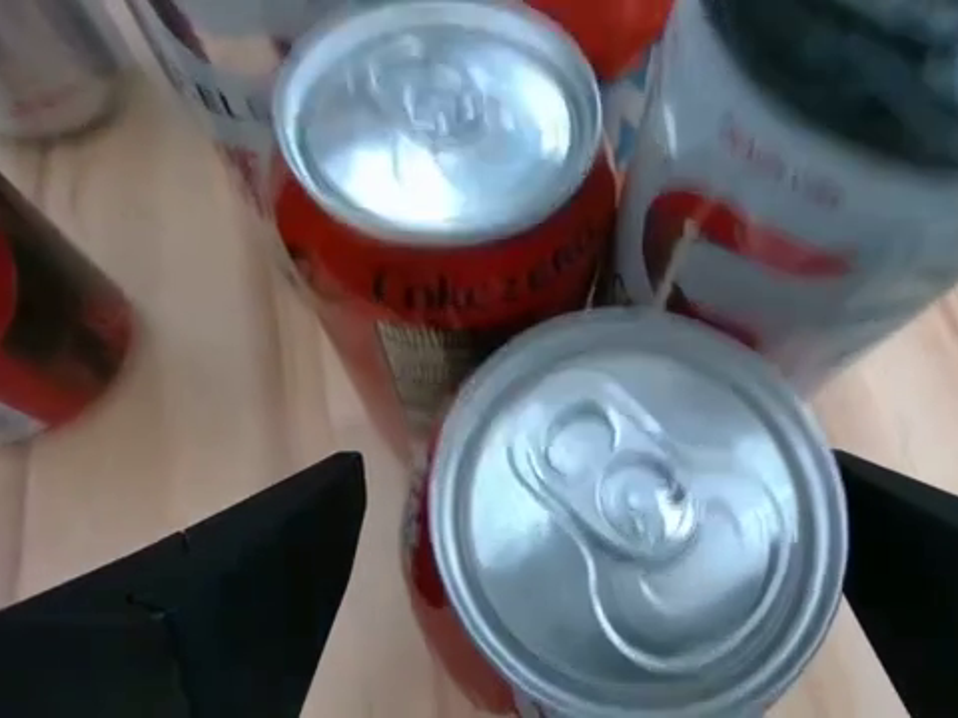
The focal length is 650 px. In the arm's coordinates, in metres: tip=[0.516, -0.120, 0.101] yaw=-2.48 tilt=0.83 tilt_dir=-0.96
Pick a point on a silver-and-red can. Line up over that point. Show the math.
Silver-and-red can: pixel (839, 180)
Where the gripper would land: (596, 475)
Error right in the picture ~ 0.023 m
Error up in the picture ~ 0.020 m
Picture right, in the arm's axes = (cos(yaw), sin(yaw)) = (cos(-2.48), sin(-2.48)) = (-0.789, -0.614)
Picture up, in the arm's axes = (-sin(yaw), cos(yaw)) = (0.614, -0.789)
Move = error right * picture right + error up * picture up = 0.023 * (-0.789, -0.614) + 0.020 * (0.614, -0.789) = (-0.006, -0.030) m
Target = tip + move = (0.516, -0.120) + (-0.006, -0.030) = (0.510, -0.150) m
Distance to move = sqrt((-0.006)**2 + (-0.030)**2) = 0.031 m
Lined up already (within 0.02 m)? 0.031 >= 0.02, so no
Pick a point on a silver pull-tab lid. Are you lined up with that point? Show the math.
Silver pull-tab lid: pixel (637, 507)
Where the gripper would land: (596, 475)
Error right in the picture ~ 0.002 m
Error up in the picture ~ -0.012 m
Picture right, in the arm's axes = (cos(yaw), sin(yaw)) = (cos(-2.48), sin(-2.48)) = (-0.789, -0.614)
Picture up, in the arm's axes = (-sin(yaw), cos(yaw)) = (0.614, -0.789)
Move = error right * picture right + error up * picture up = 0.002 * (-0.789, -0.614) + (-0.012) * (0.614, -0.789) = (-0.009, 0.008) m
Target = tip + move = (0.516, -0.120) + (-0.009, 0.008) = (0.507, -0.112) m
Distance to move = sqrt((-0.009)**2 + 0.008**2) = 0.012 m
Lined up (within 0.02 m)? 0.012 < 0.02, so yes
